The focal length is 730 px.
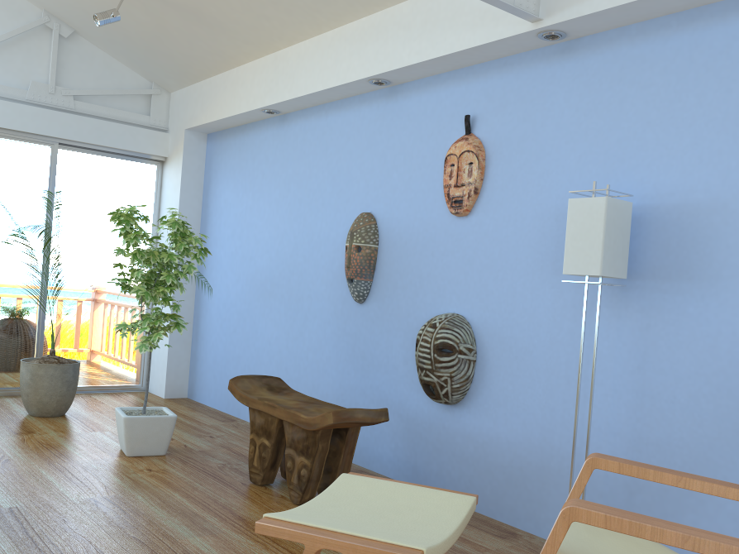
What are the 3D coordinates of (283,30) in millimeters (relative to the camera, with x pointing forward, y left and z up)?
(4611, 535, 1541)

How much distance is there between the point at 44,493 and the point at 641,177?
292cm

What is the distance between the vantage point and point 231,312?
559 centimetres

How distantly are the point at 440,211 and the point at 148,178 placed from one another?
131 inches

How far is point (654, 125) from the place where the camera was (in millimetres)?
2920

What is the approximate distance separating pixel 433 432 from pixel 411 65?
190 cm

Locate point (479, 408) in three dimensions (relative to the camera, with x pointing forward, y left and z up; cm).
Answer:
(354, -53, -64)

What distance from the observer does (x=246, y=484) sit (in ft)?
12.1

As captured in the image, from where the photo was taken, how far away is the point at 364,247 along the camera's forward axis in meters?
4.22

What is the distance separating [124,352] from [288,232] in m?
2.13

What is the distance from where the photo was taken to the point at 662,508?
109 inches

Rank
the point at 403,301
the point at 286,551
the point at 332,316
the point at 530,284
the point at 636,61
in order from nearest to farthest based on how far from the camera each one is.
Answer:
the point at 286,551 < the point at 636,61 < the point at 530,284 < the point at 403,301 < the point at 332,316

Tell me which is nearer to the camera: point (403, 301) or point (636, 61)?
point (636, 61)

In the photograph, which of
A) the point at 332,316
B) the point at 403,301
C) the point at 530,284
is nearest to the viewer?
the point at 530,284

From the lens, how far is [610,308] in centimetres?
301

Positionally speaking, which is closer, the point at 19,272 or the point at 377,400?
the point at 377,400

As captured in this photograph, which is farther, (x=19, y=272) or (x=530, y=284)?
(x=19, y=272)

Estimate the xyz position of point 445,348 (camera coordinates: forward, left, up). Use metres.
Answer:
(3.54, -0.37, -0.35)

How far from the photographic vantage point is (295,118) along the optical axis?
5.04m

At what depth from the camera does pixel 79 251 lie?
19.4 ft

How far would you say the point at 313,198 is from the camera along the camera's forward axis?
4799 mm

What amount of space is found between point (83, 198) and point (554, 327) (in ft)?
13.8

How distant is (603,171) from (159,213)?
4.25 meters
